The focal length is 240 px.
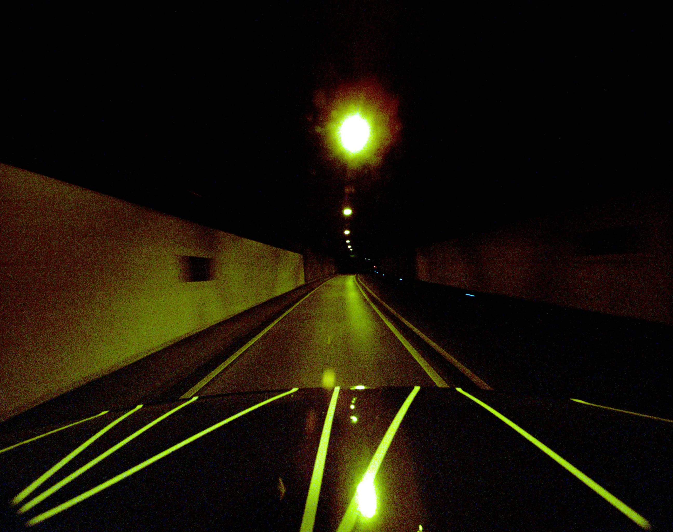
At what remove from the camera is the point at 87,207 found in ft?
10.8

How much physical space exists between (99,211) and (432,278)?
16341 mm

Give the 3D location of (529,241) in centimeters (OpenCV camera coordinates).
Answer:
(618, -86, 765)

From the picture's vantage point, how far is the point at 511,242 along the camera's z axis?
8.44m

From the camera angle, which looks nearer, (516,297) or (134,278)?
(134,278)

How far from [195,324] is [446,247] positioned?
13.0 m

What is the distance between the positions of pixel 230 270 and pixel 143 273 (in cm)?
323

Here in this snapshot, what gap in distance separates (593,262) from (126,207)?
9.87 meters

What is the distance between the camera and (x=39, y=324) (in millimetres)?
2665

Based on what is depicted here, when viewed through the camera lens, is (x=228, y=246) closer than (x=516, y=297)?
Yes

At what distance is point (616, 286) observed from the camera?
17.3 feet

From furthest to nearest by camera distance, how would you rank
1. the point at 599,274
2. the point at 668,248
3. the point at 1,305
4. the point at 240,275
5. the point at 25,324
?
the point at 240,275, the point at 599,274, the point at 668,248, the point at 25,324, the point at 1,305

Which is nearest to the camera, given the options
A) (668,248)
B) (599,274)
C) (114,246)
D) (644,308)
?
(114,246)

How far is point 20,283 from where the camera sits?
254 cm

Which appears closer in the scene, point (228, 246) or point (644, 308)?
point (644, 308)

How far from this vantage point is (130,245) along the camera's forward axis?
3.92 m

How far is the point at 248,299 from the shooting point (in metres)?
8.57

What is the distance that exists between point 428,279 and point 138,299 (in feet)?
54.3

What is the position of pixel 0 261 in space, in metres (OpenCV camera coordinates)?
(-3.45, -0.08, 2.42)

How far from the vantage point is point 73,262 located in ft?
10.0

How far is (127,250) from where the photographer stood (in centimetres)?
384

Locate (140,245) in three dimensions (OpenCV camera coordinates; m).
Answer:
(-3.43, -0.40, 4.11)

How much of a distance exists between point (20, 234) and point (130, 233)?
4.54 feet
